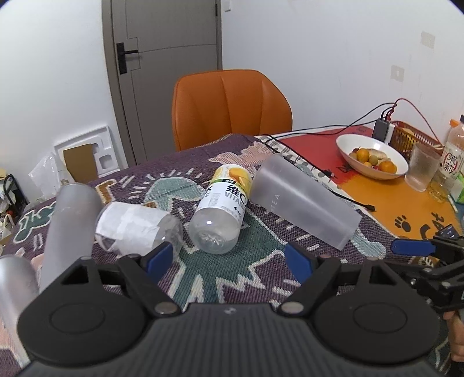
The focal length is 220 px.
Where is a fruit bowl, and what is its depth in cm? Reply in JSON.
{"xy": [348, 141], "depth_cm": 50.0}
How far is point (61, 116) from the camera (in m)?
1.101
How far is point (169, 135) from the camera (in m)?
1.639
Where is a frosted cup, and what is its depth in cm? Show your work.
Location: (281, 187)
Edges: (293, 224), (317, 182)
Span in the image = √((317 - 293)² + (224 - 182)²) = 48 px
True span ≈ 6.7 cm
Distance from the camera = focal length · true span / span in the image = 220 · 6.7 / 48 = 30.7 cm
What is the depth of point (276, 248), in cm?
27.4
